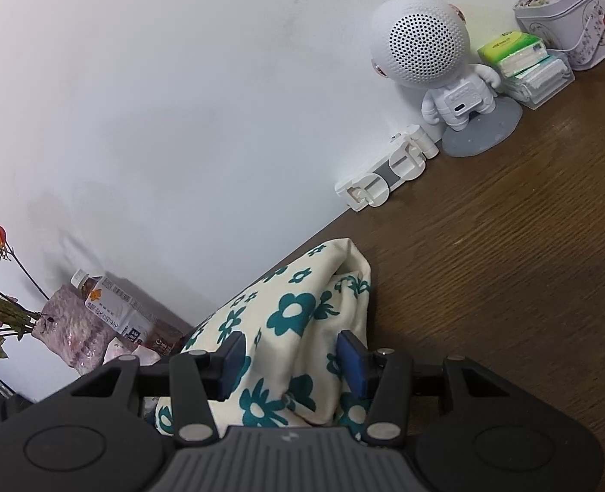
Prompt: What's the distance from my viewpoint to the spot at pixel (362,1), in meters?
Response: Roughly 0.221 meters

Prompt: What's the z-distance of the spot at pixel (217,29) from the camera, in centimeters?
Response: Roughly 25.0 centimeters

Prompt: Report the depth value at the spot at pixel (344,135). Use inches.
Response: Roughly 11.9 inches

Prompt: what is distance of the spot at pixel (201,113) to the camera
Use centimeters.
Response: Roughly 30.6 centimeters

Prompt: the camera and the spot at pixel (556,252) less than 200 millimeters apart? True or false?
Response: True

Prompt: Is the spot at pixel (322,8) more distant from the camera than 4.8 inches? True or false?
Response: True

